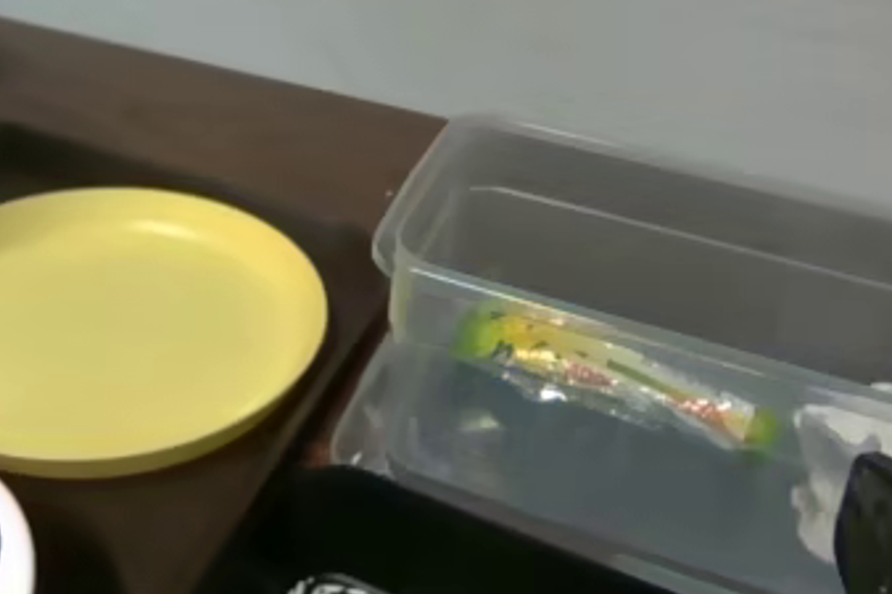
Q1. fingers to the black tray at pixel (344,526) how far
A1. 8.0 inches.

Q2. Does reaching the yellow plate at pixel (93,331) mean moving the hand left or right?
A2. Left.

Q3. Would a 20 inches advance of the TCP along its approach vector fall short of the yellow plate at pixel (93,331)?
A3. No.

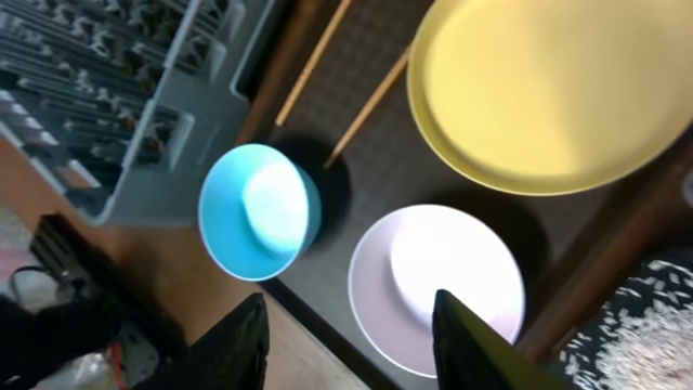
Q4. fingers to the bowl at pixel (258,210) how far
A4. 11.0 inches.

Q5. Does reaching the yellow plate at pixel (549,80) mean moving the hand left or right?
A5. Right.

Q6. Would a 20 inches advance of the TCP along its approach vector fall short of the yellow plate at pixel (549,80)?
A6. No.

